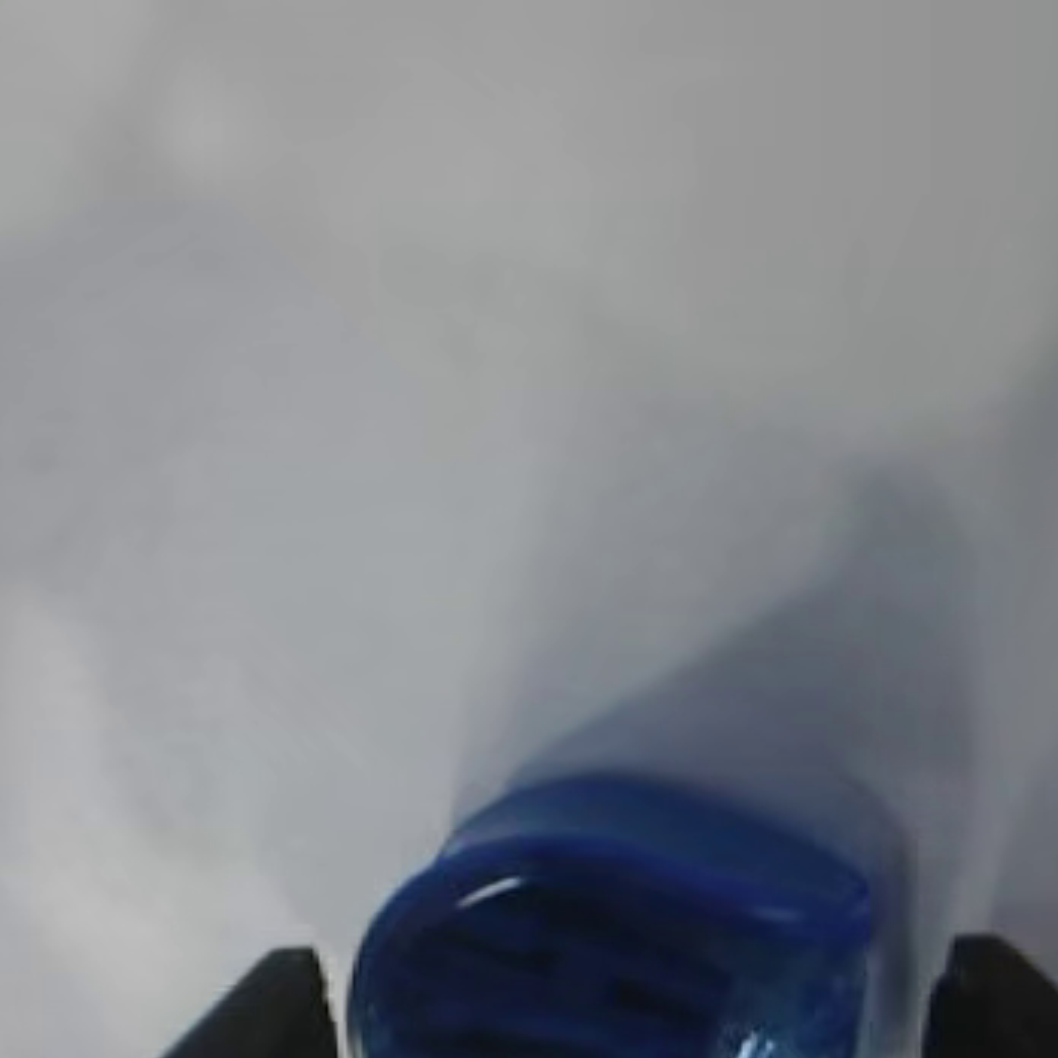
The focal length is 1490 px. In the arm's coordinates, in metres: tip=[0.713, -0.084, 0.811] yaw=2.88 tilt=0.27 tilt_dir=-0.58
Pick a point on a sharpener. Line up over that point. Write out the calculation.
Sharpener: at (618, 1032)
Spot straight below the gripper: (617, 984)
Error right in the picture ≈ 0.001 m
Error up in the picture ≈ -0.001 m
Picture right, in the arm's axes = (cos(yaw), sin(yaw)) = (cos(2.88), sin(2.88)) = (-0.966, 0.259)
Picture up, in the arm's axes = (-sin(yaw), cos(yaw)) = (-0.259, -0.966)
Move = error right × picture right + error up × picture up = 0.001 × (-0.966, 0.259) + (-0.001) × (-0.259, -0.966) = (-0.001, 0.001) m
New position = tip + move = (0.713, -0.084) + (-0.001, 0.001) = (0.712, -0.083) m
Length of the move = √((-0.001)² + 0.001²) = 0.001 m
Lined up before moving (within 0.02 m)? 0.001 < 0.02, so yes
